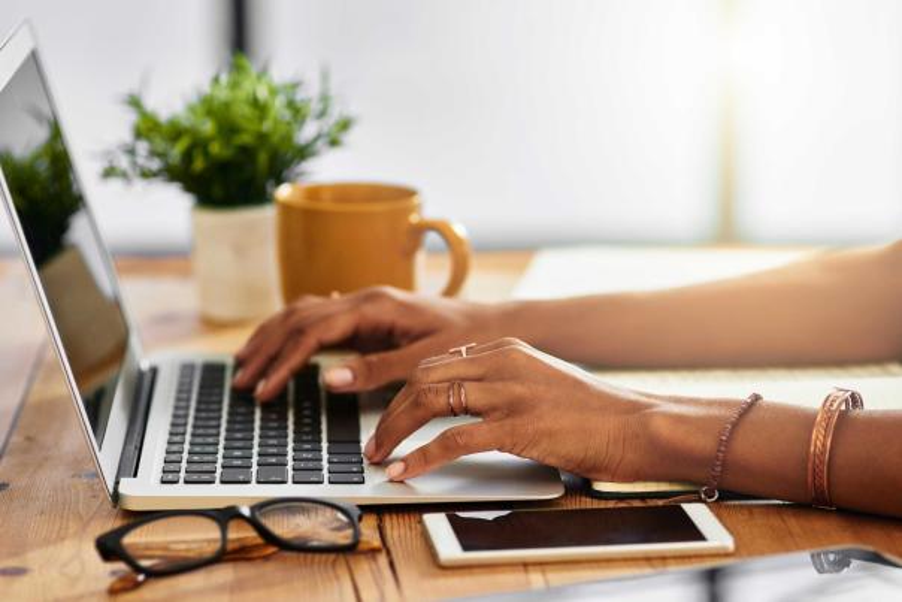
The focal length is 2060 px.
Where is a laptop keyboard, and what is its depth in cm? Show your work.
Position in the image: (260, 432)
Edge pixels: (169, 426), (359, 439)
Apparent span = sqrt((359 - 169)^2 + (439 - 426)^2) = 190 px
True span ≈ 10.0 cm
Distance = focal length * true span / apparent span = 2060 * 10.0 / 190 = 108.4 cm
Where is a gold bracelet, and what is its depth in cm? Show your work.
Position in the image: (826, 441)
Edge pixels: (811, 504), (840, 389)
Apparent span = sqrt((840 - 811)^2 + (504 - 389)^2) = 119 px
True span ≈ 5.7 cm
Distance = focal length * true span / apparent span = 2060 * 5.7 / 119 = 98.7 cm
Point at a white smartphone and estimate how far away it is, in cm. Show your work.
Position in the image: (575, 534)
Edge pixels: (429, 537), (725, 531)
Apparent span = sqrt((725 - 429)^2 + (537 - 531)^2) = 296 px
True span ≈ 13.8 cm
Distance = focal length * true span / apparent span = 2060 * 13.8 / 296 = 96.0 cm
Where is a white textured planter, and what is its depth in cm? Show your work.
Position in the image: (235, 262)
Edge pixels: (232, 209), (238, 321)
Apparent span = sqrt((238 - 232)^2 + (321 - 209)^2) = 112 px
True span ≈ 7.4 cm
Distance = focal length * true span / apparent span = 2060 * 7.4 / 112 = 136.1 cm
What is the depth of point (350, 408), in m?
1.140
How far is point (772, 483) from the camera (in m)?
1.002
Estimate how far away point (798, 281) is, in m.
1.233
